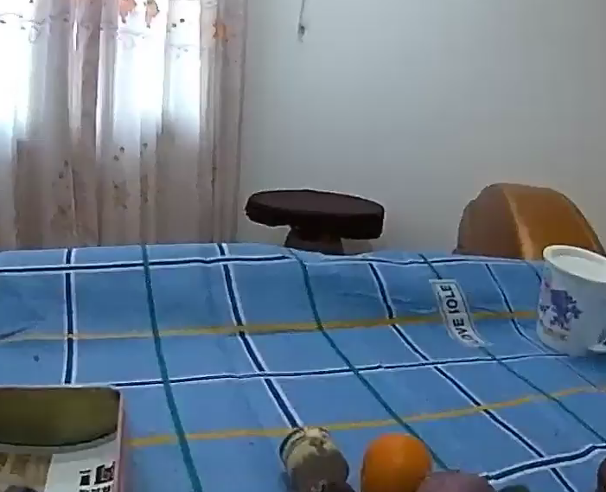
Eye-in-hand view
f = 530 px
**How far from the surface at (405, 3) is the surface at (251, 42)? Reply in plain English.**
Straight-line distance, the surface at (251, 42) to the surface at (405, 3): 2.7 ft.

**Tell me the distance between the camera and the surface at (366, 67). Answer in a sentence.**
Looking through the camera, the surface at (366, 67) is about 8.4 ft away.

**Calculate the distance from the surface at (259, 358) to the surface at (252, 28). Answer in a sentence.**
The direct distance between the surface at (259, 358) and the surface at (252, 28) works out to 8.3 ft.

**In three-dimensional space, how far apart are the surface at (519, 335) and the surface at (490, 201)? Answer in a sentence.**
The Euclidean distance from the surface at (519, 335) to the surface at (490, 201) measures 4.2 ft.

